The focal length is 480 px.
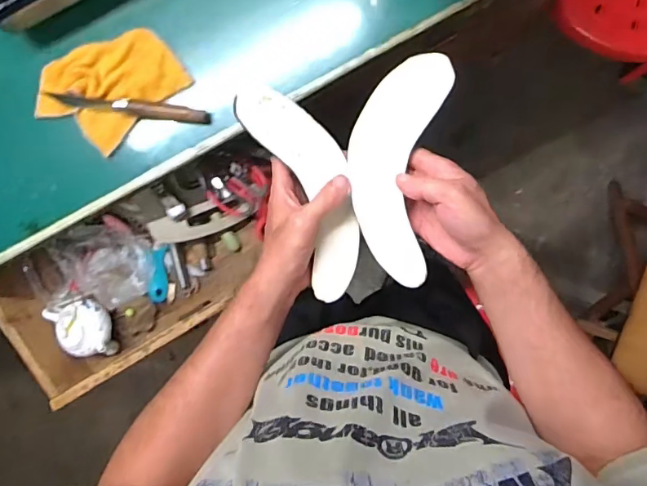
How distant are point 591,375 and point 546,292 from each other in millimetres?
81

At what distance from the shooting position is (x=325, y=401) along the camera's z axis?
1.173 feet

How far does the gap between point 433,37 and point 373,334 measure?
0.517m

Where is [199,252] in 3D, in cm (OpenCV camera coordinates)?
(-20.8, 1.6, 83.2)

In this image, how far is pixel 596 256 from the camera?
1.591m

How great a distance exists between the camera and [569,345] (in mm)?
412

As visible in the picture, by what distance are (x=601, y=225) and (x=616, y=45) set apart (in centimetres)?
59.6

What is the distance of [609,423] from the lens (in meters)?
0.399

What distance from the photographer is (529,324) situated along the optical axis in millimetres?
420

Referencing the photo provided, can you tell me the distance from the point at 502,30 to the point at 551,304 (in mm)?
1192

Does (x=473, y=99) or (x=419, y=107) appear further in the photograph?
(x=473, y=99)

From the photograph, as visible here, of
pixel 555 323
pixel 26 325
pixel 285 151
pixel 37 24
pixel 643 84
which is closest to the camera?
pixel 555 323

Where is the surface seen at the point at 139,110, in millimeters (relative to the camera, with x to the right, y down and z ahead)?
(-236, -172, 635)

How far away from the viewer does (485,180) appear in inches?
60.48

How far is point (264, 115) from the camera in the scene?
45.8 centimetres

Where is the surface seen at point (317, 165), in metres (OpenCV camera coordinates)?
(-0.004, -0.076, 0.465)

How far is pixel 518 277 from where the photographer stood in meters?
0.420

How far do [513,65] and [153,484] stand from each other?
1.407 metres

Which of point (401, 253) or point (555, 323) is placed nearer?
point (555, 323)

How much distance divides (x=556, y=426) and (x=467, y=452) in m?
0.176

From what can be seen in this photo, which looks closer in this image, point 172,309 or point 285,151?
point 285,151

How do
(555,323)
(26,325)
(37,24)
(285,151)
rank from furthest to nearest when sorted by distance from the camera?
(26,325) → (37,24) → (285,151) → (555,323)

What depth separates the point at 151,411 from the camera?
0.446 meters
